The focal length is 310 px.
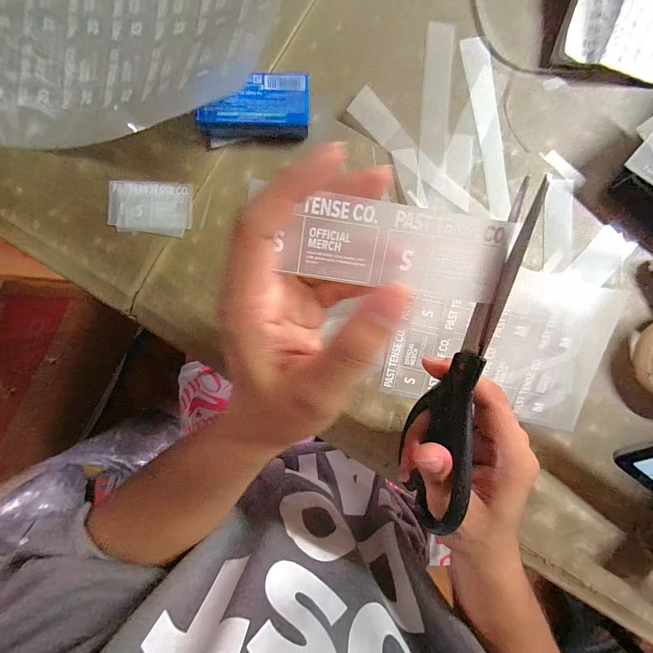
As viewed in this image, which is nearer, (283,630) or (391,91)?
(283,630)

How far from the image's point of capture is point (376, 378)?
27.0 cm

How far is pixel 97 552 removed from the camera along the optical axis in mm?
210

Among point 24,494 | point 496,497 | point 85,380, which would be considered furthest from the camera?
point 85,380

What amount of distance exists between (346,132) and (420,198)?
0.273 feet

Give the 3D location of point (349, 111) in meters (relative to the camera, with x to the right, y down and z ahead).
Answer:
(0.019, -0.178, 0.256)

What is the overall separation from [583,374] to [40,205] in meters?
0.48

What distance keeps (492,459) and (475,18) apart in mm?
344

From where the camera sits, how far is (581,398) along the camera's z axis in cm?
27.0

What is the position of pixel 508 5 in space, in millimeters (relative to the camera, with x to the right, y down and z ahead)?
(152, -267, 258)

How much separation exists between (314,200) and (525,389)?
9.60 inches

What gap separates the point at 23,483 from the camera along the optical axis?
1.865 feet

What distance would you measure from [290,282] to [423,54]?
25.1cm

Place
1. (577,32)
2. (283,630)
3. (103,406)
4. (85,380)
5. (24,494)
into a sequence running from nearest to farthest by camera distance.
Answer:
(283,630) < (577,32) < (24,494) < (85,380) < (103,406)

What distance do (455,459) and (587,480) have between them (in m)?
0.21

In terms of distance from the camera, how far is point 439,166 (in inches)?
10.39

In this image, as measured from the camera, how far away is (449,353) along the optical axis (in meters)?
0.27

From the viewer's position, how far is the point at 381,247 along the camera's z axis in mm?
144

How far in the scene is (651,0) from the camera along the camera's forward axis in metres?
0.24

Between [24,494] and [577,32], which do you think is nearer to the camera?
[577,32]

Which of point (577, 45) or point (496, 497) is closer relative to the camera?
point (496, 497)

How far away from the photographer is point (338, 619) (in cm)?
22.4

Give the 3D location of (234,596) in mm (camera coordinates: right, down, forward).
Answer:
(-63, 185, 212)
